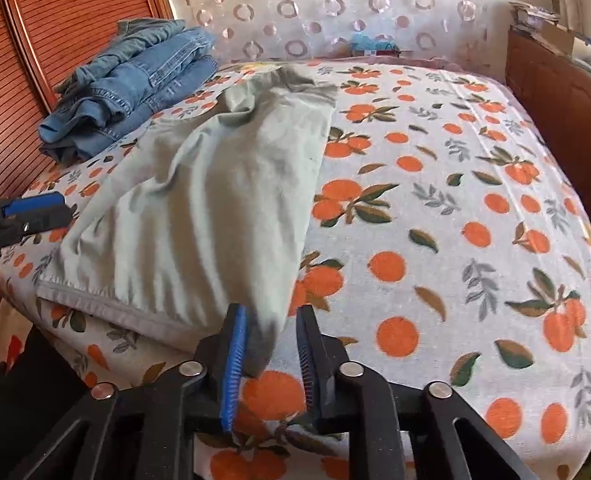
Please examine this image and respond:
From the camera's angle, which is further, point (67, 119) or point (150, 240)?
point (67, 119)

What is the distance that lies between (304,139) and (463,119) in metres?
0.18

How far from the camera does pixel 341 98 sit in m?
0.30

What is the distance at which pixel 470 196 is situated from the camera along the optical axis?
7.12 inches

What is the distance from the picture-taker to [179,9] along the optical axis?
1575 mm

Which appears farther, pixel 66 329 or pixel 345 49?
pixel 345 49

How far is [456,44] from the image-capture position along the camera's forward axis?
1438 millimetres

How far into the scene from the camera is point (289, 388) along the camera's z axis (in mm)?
118

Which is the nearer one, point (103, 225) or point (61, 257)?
point (61, 257)

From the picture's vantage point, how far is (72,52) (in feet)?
2.00

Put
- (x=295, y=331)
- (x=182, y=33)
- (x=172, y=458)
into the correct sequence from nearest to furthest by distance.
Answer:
(x=172, y=458) < (x=295, y=331) < (x=182, y=33)

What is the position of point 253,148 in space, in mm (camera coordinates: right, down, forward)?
(-31, -69, 212)

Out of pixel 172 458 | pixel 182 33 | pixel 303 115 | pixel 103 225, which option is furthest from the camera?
pixel 182 33

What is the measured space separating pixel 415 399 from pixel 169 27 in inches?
19.72

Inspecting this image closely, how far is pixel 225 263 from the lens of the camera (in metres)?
0.15

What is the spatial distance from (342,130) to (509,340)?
21.5 centimetres

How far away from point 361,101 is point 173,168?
211 millimetres

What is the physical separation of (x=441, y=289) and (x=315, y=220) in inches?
3.40

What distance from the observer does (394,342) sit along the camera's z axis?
5.00 inches

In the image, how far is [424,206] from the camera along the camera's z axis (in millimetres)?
180

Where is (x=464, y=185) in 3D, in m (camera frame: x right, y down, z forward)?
(0.126, -0.039, 0.188)

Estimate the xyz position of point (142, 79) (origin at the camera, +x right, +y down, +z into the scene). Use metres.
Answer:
(-0.190, -0.206, 0.297)

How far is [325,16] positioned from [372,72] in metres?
1.73
